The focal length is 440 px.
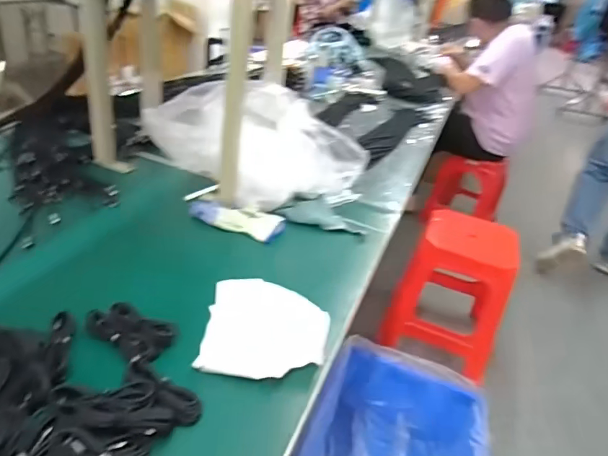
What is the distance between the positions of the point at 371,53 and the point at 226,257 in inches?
82.29

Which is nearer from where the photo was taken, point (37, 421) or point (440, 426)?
point (37, 421)

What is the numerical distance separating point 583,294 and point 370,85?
152.8 cm

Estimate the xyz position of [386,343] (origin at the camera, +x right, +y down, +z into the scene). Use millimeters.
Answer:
(310, 435, 1699)

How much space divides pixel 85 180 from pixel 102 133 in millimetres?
121

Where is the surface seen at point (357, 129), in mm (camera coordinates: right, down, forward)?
(172, -324, 1469)

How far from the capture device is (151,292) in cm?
80.5

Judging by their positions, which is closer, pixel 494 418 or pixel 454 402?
pixel 454 402

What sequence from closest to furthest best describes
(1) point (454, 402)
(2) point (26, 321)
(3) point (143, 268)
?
1. (2) point (26, 321)
2. (3) point (143, 268)
3. (1) point (454, 402)

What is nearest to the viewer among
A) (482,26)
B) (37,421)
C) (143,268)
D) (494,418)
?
(37,421)

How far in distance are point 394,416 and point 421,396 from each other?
4.59 inches

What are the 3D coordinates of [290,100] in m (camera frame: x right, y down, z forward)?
(-0.031, -0.275, 0.952)

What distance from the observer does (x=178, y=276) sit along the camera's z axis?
84.8cm

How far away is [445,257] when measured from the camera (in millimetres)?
1544

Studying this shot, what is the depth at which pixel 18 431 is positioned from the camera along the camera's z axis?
43.5 centimetres

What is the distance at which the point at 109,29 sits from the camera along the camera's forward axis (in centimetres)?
98.0

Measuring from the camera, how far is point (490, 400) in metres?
1.627

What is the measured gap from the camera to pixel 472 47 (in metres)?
2.247

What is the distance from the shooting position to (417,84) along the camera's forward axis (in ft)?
6.707

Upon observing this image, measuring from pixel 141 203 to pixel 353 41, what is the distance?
2.252 meters

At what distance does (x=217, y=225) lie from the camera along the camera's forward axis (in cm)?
84.7

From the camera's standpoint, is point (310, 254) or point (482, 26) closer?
point (310, 254)

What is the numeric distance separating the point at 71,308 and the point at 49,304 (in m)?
0.036
